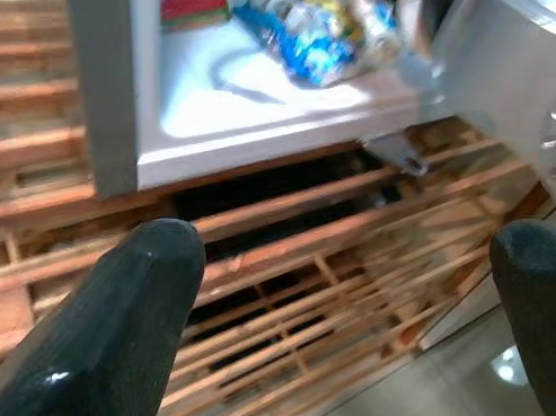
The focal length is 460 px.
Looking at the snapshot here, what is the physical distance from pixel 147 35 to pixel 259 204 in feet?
0.40

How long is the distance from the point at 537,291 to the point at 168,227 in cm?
6.9

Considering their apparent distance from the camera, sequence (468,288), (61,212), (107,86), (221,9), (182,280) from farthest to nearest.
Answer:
1. (468,288)
2. (221,9)
3. (61,212)
4. (107,86)
5. (182,280)

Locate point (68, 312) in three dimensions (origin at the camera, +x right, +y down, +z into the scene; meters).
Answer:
(-0.029, 0.015, 0.066)

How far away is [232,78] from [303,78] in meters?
0.05

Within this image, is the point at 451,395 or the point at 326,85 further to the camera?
the point at 451,395

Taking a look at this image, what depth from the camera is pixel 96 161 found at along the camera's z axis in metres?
0.23

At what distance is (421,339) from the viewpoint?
82.0 cm

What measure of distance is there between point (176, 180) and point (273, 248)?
70 millimetres

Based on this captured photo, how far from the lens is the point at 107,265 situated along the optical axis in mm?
75

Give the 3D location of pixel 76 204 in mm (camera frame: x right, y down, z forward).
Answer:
(-108, -2, 253)

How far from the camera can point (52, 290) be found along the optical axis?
8.91 inches

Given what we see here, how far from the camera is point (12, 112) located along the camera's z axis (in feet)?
0.95

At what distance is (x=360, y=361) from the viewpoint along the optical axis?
2.755ft

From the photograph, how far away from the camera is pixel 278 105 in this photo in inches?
10.97

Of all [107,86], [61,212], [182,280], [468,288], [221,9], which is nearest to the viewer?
[182,280]

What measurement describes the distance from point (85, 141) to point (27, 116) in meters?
0.10

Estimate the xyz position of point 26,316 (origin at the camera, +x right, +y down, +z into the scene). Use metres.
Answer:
(-0.109, 0.047, 0.207)

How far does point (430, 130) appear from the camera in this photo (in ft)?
1.18

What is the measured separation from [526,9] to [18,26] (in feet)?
1.07

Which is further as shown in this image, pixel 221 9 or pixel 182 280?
pixel 221 9

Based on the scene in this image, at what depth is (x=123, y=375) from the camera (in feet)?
0.22
